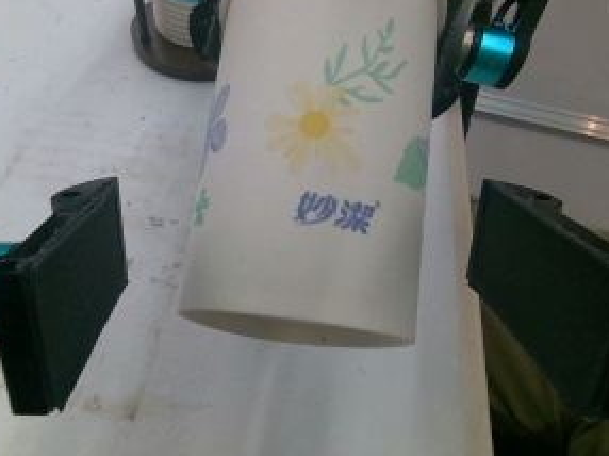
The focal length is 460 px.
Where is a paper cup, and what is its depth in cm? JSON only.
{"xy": [303, 248], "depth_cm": 9.1}
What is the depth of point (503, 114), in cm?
122.3
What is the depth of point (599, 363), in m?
0.07
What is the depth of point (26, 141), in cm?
29.1
